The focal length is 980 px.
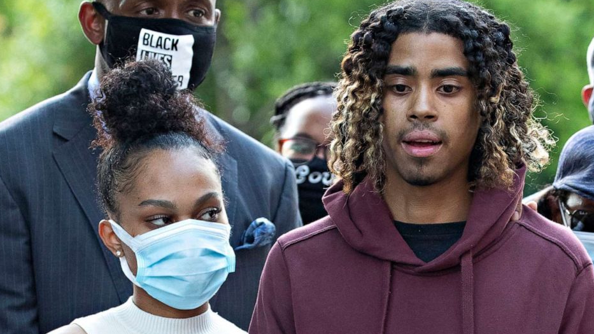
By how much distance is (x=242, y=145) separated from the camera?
497cm

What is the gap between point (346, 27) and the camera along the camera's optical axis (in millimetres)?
12889

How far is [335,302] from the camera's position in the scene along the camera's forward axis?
3.60 metres

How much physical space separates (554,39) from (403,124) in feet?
28.2

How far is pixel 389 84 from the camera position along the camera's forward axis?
12.0 feet

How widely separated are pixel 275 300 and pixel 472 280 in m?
0.75

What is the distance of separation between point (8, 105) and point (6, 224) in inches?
513

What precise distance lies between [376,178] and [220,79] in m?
11.4

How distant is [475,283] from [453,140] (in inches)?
20.7

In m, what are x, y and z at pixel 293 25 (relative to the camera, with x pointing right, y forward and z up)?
(-0.04, 13.66, 1.98)

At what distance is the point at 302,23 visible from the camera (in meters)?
13.4

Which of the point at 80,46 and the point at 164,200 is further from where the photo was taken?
the point at 80,46

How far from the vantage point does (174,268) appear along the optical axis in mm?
3941

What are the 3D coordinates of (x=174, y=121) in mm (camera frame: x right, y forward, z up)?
(-529, 4220, 195)

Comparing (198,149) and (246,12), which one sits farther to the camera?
(246,12)

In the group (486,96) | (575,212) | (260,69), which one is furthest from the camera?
(260,69)

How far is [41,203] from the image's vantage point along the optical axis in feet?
14.1

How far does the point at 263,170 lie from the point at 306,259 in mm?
1289

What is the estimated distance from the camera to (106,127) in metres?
4.21

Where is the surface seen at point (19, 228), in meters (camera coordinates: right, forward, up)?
(-1.19, 4.21, -0.27)

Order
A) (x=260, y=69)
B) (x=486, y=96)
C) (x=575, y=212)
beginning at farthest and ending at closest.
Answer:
(x=260, y=69) → (x=575, y=212) → (x=486, y=96)

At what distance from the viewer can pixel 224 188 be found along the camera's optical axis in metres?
4.76
